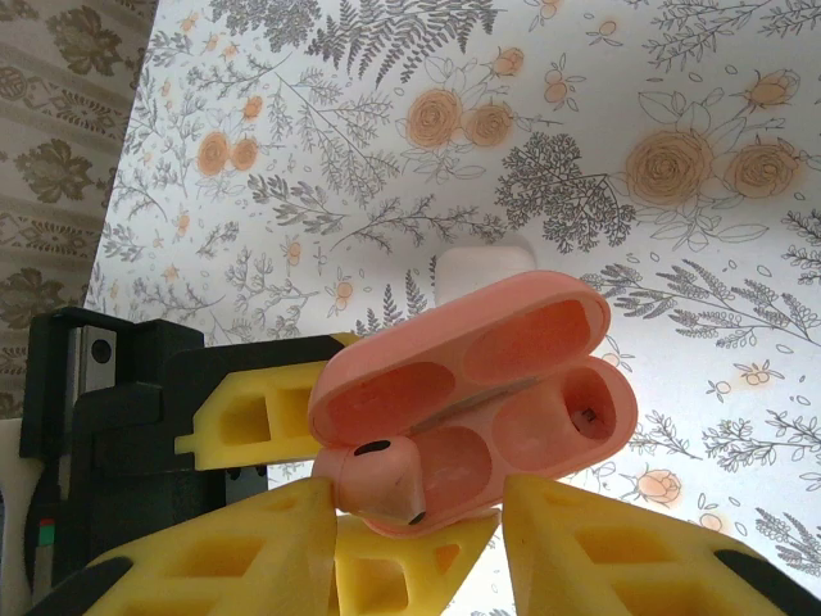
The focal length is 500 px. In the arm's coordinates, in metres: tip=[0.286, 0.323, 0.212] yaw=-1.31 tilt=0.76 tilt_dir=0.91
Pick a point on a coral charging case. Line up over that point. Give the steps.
Coral charging case: at (513, 372)
Going straight down, the gripper lands at: (420, 498)
Offset right in the image ≈ 0.016 m
Offset up in the image ≈ 0.023 m
Image right, in the arm's axes = (cos(yaw), sin(yaw)) = (cos(-1.31), sin(-1.31)) = (0.258, -0.966)
Image up, in the arm's axes = (-sin(yaw), cos(yaw)) = (0.966, 0.258)
Move = offset right × image right + offset up × image up = 0.016 × (0.258, -0.966) + 0.023 × (0.966, 0.258) = (0.026, -0.010) m
New position = tip + move = (0.286, 0.323) + (0.026, -0.010) = (0.312, 0.313) m
Distance to move = √(0.026² + (-0.010)²) = 0.028 m
Already lined up (within 0.02 m)? 0.028 ≥ 0.02, so no
